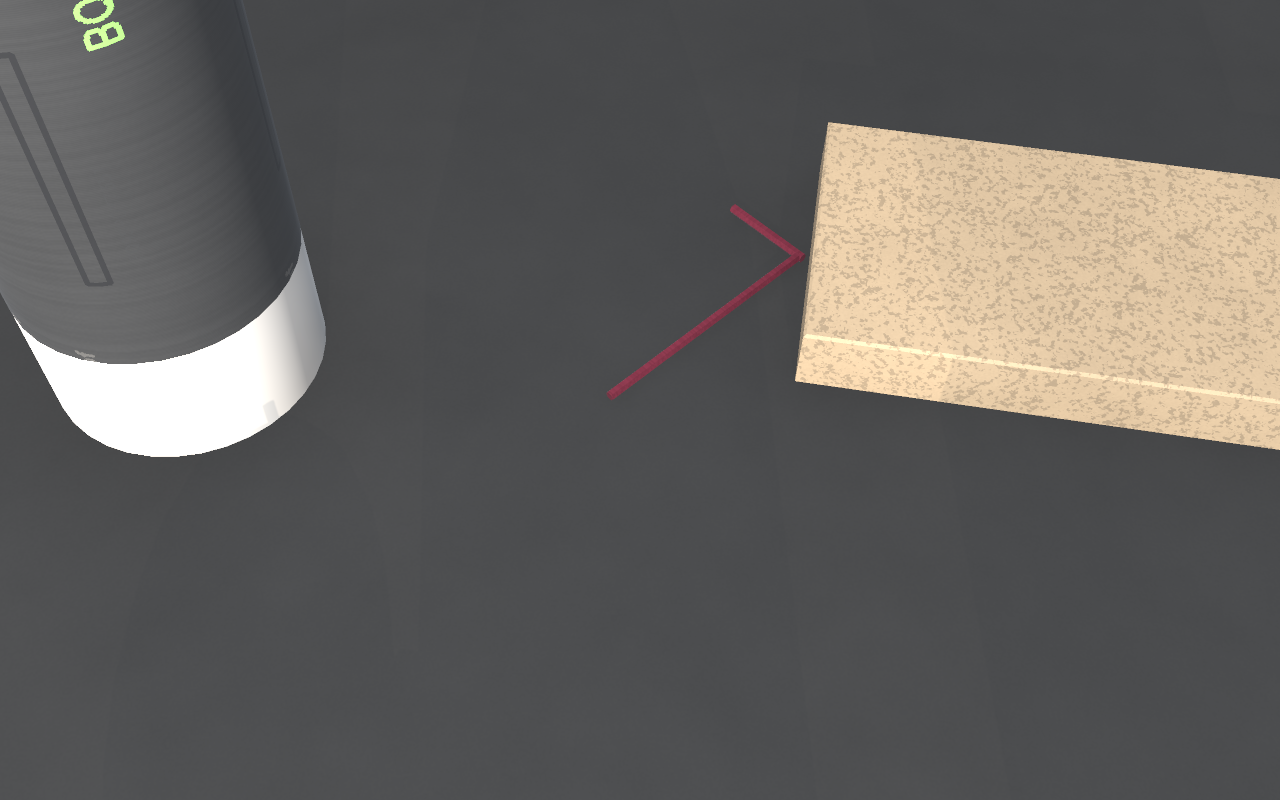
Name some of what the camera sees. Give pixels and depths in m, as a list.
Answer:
- hex key (725, 308): 0.391 m

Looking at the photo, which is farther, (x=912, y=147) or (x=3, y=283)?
(x=912, y=147)

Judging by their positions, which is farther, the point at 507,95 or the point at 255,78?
the point at 507,95

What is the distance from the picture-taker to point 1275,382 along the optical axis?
355mm

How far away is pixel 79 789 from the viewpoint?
0.302 m

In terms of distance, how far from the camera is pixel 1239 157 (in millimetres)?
440

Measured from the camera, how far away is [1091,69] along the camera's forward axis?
46.6 cm

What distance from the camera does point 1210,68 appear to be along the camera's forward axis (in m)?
0.467

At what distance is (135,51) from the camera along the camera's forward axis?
0.263 metres

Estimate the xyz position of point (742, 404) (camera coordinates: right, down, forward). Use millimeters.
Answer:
(29, 1, 373)

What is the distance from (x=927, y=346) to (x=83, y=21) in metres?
0.221

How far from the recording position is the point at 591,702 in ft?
1.042

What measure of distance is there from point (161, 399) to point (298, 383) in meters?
0.040

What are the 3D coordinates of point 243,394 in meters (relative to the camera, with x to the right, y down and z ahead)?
(-0.105, -0.001, 0.349)

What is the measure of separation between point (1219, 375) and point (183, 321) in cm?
26.9

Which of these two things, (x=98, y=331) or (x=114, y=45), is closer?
(x=114, y=45)

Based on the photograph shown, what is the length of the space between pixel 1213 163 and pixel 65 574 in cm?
37.1

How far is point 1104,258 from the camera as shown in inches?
15.01
